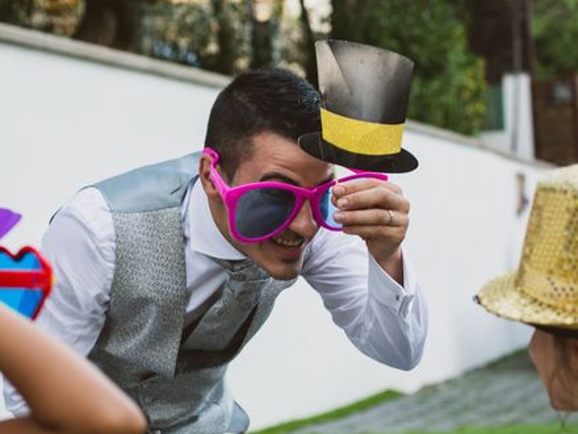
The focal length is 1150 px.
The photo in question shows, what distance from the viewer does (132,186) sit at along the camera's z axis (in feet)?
9.92

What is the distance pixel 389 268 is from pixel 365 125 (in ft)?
1.70

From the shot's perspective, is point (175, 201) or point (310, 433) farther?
point (310, 433)

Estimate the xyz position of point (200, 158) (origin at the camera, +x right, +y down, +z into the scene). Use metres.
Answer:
(-0.24, -0.16, 3.09)

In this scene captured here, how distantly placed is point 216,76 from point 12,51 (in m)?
2.06

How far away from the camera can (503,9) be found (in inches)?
744

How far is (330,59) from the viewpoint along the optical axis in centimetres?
256

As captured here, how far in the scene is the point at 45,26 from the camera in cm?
986

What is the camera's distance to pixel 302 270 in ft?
10.7

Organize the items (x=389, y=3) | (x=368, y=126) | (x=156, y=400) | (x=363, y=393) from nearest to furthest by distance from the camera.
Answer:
1. (x=368, y=126)
2. (x=156, y=400)
3. (x=363, y=393)
4. (x=389, y=3)

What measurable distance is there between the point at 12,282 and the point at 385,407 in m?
8.04

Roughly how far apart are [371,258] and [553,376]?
33.5 inches

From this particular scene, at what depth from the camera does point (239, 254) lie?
3.00 m

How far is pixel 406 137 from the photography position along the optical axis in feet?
34.2

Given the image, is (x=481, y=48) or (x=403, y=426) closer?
(x=403, y=426)

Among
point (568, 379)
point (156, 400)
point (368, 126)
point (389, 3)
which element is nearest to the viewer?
point (568, 379)

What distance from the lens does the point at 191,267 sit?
9.83ft

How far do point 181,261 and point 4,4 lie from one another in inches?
253

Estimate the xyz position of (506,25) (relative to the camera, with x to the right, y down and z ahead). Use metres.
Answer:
(3.62, -3.18, 19.16)

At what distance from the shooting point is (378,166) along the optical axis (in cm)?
258

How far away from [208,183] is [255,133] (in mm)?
180

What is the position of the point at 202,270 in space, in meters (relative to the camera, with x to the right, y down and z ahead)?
(-0.22, 0.14, 3.00)

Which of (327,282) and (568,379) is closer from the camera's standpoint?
(568,379)
